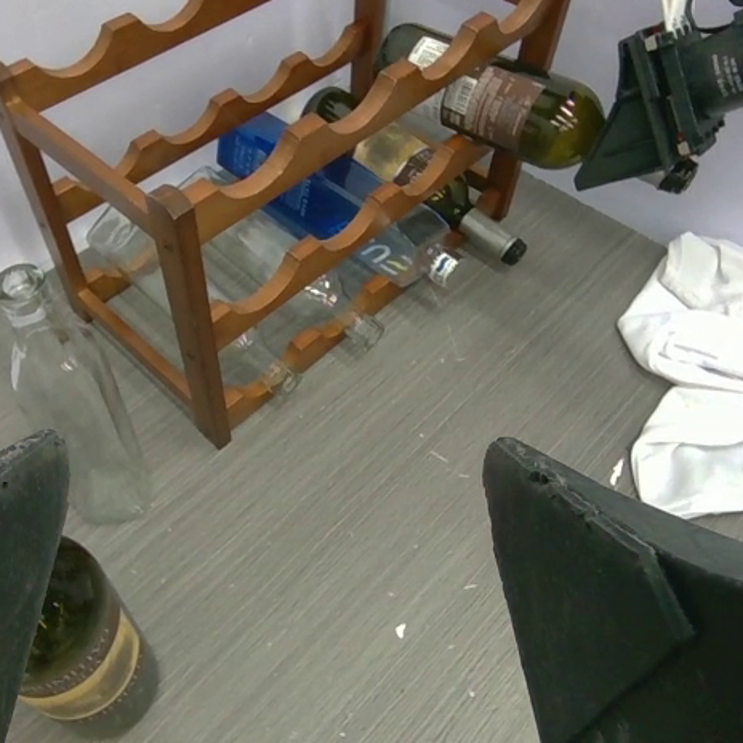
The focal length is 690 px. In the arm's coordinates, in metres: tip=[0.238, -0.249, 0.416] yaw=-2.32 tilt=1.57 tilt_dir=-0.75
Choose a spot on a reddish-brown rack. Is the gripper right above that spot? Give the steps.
Reddish-brown rack: at (188, 215)
Going straight down, the gripper lands: below the image
Offset right in the image ≈ -0.056 m
Offset up in the image ≈ 0.243 m
Image right, in the arm's axes = (cos(yaw), sin(yaw)) = (cos(-2.32), sin(-2.32)) = (-0.681, -0.732)
Image up, in the arm's axes = (-sin(yaw), cos(yaw)) = (0.732, -0.681)
Move = offset right * image right + offset up * image up = -0.056 * (-0.681, -0.732) + 0.243 * (0.732, -0.681) = (0.216, -0.124) m
Goal = tip + move = (0.238, -0.249) + (0.216, -0.124) = (0.454, -0.373) m
Length of the move = sqrt(0.216^2 + (-0.124)^2) = 0.249 m
Lined up (within 0.02 m)? 0.249 >= 0.02, so no
